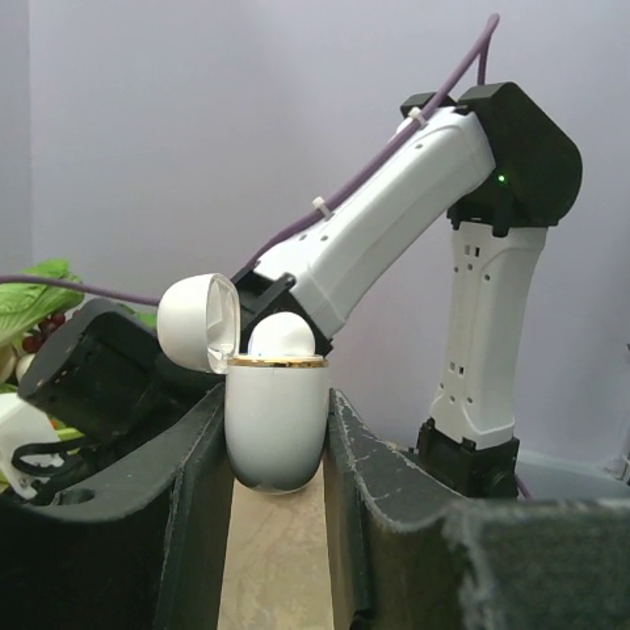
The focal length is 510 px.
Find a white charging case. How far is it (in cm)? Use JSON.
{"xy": [277, 393], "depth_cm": 10.9}
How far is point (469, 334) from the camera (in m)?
0.431
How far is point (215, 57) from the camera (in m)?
0.773
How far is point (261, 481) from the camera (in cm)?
10.9
